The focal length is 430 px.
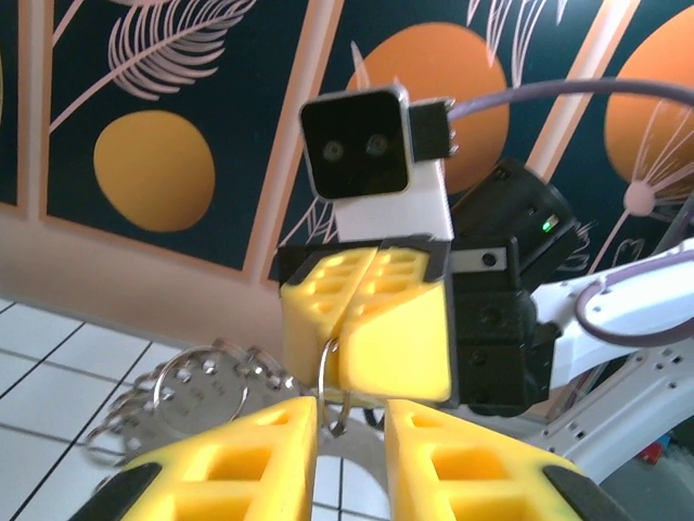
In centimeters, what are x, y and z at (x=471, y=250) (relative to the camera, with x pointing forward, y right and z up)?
(18.3, 5.4, 0.5)

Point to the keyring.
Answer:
(331, 380)

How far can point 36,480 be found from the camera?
411 millimetres

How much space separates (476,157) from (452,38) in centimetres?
15.9

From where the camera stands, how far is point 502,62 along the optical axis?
55.6cm

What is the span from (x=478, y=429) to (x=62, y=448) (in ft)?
1.696

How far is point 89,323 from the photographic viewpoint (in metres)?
0.627

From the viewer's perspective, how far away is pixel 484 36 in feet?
1.786

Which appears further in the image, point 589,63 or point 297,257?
point 589,63

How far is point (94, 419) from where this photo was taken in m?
0.489

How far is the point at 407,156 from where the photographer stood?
0.576 ft

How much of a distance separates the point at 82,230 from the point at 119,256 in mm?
66

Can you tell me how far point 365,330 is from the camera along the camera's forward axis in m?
0.107

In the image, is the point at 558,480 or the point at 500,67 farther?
the point at 500,67

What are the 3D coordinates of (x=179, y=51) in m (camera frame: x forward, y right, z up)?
(0.559, -0.217, 0.277)

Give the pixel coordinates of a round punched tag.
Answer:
(201, 394)

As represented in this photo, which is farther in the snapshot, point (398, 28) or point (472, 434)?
point (398, 28)

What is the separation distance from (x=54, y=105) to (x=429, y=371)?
68.1cm

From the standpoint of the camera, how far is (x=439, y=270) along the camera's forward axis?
0.132m
